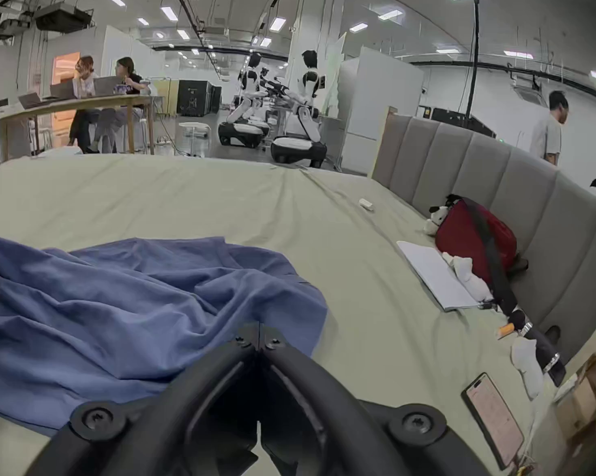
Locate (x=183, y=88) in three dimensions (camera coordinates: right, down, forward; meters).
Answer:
(-3.607, -4.942, 5.826)

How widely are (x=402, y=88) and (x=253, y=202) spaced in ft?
10.296

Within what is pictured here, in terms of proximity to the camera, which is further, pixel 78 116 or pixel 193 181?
pixel 78 116

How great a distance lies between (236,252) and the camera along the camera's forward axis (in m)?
0.369

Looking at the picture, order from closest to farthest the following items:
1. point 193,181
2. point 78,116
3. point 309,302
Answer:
point 309,302
point 193,181
point 78,116

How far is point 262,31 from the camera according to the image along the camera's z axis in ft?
18.603

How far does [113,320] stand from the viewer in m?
0.190

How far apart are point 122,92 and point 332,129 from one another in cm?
287.1

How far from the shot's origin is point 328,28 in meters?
4.053

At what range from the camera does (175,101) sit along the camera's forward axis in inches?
230.85

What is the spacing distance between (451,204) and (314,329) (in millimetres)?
585

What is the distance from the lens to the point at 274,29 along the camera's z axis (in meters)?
5.012

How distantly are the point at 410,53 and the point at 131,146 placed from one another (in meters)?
9.381

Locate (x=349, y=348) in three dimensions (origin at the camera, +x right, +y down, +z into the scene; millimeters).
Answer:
(70, 143, 275)

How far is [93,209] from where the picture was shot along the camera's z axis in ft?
1.241

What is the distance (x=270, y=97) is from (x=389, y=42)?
6.970 m

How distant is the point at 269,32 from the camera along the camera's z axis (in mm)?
5671

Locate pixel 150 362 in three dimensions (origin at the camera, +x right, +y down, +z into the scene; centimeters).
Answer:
(-13.8, 12.6, 17.3)

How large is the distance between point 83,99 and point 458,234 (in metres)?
2.295

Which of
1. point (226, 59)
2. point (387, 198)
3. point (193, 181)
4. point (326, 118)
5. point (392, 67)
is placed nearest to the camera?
point (193, 181)

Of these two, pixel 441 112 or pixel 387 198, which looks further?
pixel 441 112

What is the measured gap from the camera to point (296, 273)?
1.197ft

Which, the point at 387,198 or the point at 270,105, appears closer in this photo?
the point at 387,198
